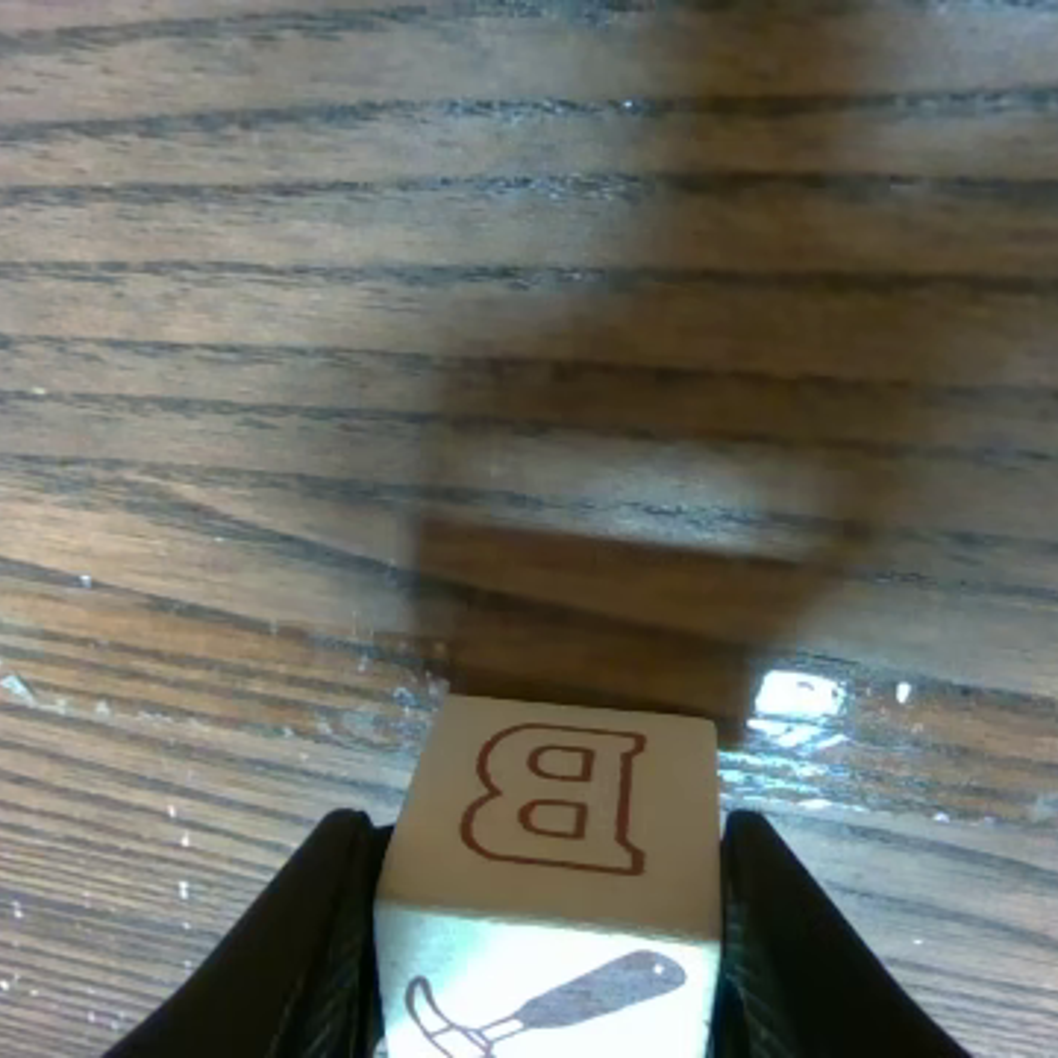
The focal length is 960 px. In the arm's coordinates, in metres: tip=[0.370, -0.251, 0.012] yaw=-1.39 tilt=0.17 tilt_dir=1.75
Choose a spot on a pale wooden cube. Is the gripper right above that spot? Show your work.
Pale wooden cube: at (551, 809)
Spot straight below the gripper: (507, 869)
Error right in the image ≈ 0.005 m
Error up in the image ≈ 0.010 m
Image right, in the arm's axes = (cos(yaw), sin(yaw)) = (cos(-1.39), sin(-1.39)) = (0.180, -0.984)
Image up, in the arm's axes = (-sin(yaw), cos(yaw)) = (0.984, 0.180)
Move = error right × image right + error up × image up = 0.005 × (0.180, -0.984) + 0.010 × (0.984, 0.180) = (0.011, -0.003) m
Target = tip + move = (0.370, -0.251) + (0.011, -0.003) = (0.381, -0.254) m
Length of the move = √(0.011² + (-0.003)²) = 0.011 m
Lined up (within 0.02 m)? 0.011 < 0.02, so yes
